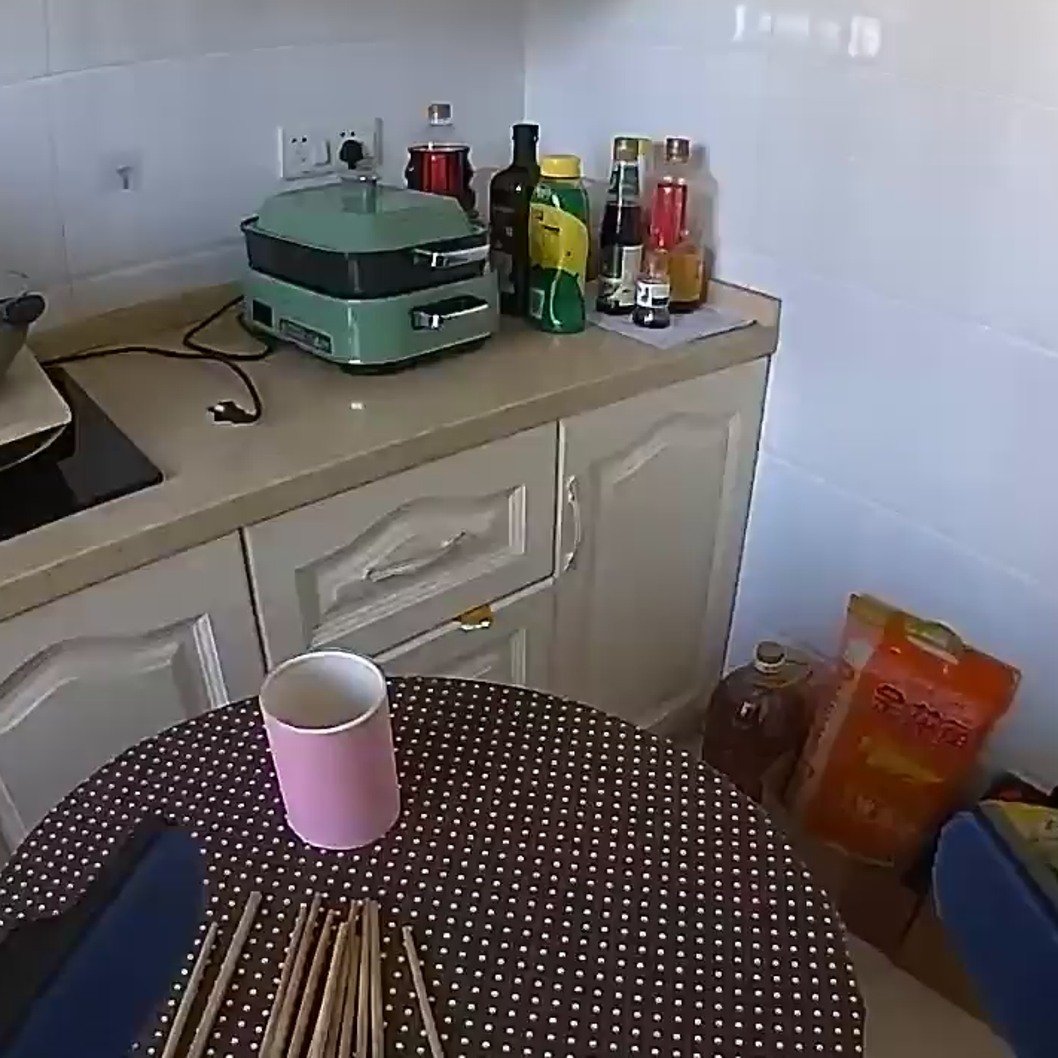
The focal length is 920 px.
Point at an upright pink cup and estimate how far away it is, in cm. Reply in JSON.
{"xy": [334, 752], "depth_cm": 54.4}
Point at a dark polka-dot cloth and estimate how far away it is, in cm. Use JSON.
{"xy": [639, 982], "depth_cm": 48.9}
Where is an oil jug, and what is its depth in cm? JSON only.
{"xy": [765, 715], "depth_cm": 145.8}
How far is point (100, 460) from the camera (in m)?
0.872
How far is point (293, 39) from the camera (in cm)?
118.9
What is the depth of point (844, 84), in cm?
110.2
